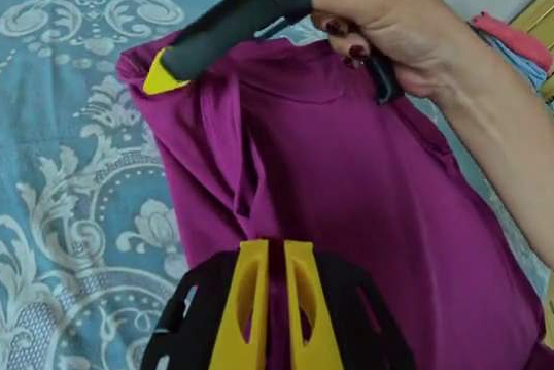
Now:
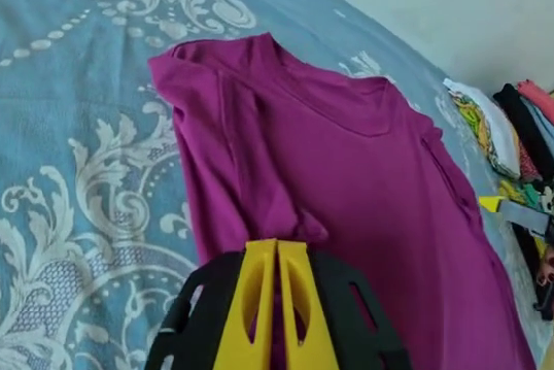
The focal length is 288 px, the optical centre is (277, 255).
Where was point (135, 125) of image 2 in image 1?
[76, 153]
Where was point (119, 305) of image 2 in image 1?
[94, 332]
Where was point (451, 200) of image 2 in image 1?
[421, 149]
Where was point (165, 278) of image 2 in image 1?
[131, 296]
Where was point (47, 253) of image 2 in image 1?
[19, 298]
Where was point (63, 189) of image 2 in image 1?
[20, 234]
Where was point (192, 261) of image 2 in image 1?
[156, 272]
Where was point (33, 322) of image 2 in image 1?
[21, 365]
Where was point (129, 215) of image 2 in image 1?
[85, 244]
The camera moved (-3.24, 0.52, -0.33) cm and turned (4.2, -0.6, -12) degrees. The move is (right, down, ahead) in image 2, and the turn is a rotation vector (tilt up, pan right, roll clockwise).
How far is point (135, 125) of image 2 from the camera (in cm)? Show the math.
Same point in image 1: (76, 153)
Lens distortion: too large to triangulate
Depth ≈ 24.4 cm
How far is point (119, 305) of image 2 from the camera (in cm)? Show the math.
Same point in image 1: (94, 332)
Lens distortion: too large to triangulate
Depth ≈ 19.0 cm
